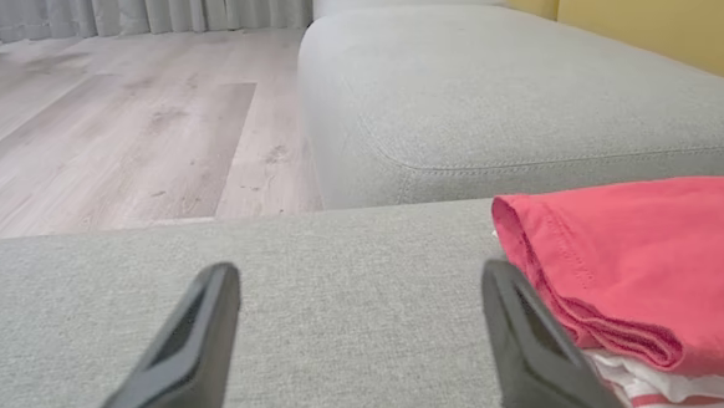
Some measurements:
Say the depth of the spot at (594, 56).

Approximately 880 mm.

How far does the camera sit from the spot at (615, 11)?

Approximately 1302 mm.

In terms of depth, which comes first from the camera: the spot at (683, 29) or the spot at (212, 9)?

The spot at (683, 29).

How much deeper does the spot at (270, 86) sit in the image than the spot at (590, 253)?

Approximately 2018 mm.

